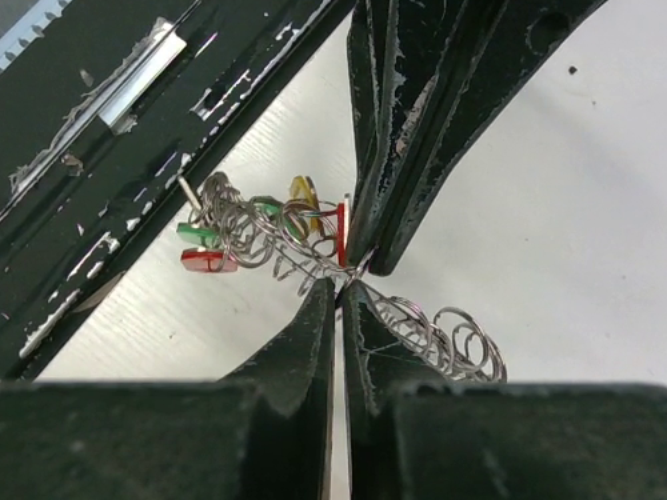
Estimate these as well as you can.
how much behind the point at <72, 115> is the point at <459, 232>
Roughly 4.6 cm farther from the camera.
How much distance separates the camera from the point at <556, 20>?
Close to 10.4 cm.
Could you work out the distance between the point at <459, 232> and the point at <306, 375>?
28.2 cm or so.
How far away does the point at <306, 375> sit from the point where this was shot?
The camera is 8.1 cm from the point at <306, 375>.
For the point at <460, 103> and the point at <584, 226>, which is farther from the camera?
The point at <584, 226>.
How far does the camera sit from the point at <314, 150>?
Around 33.2 cm.
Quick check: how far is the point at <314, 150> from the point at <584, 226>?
Estimated: 20.0 cm.
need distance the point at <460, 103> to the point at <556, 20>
About 2.6 cm apart.
